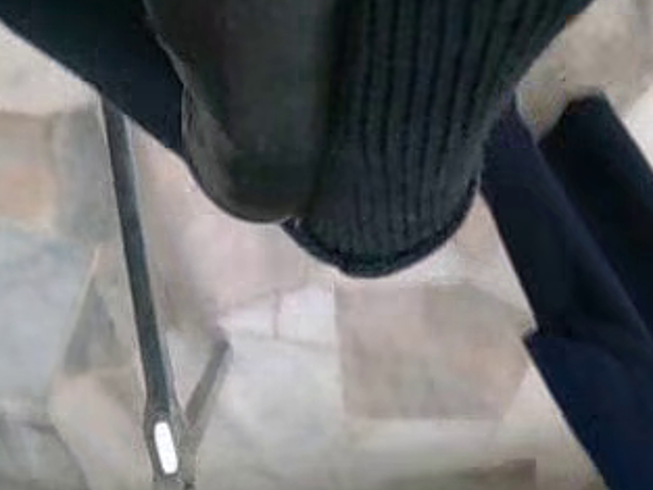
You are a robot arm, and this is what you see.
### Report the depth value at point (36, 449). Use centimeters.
111.7 centimeters.

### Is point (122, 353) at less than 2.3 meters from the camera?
Yes.

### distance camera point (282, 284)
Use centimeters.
98.9 centimeters.

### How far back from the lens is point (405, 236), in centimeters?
9.3 centimeters.

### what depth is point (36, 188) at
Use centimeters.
87.4 centimeters.

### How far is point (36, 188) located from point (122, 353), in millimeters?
250 millimeters.

